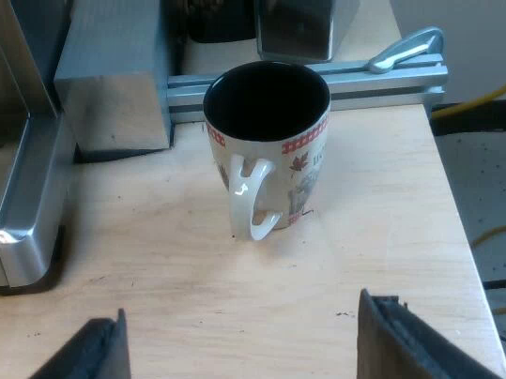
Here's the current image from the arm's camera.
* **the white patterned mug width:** 2.8 inches
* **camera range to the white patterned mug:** 16.4 inches
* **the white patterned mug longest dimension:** 4.6 inches
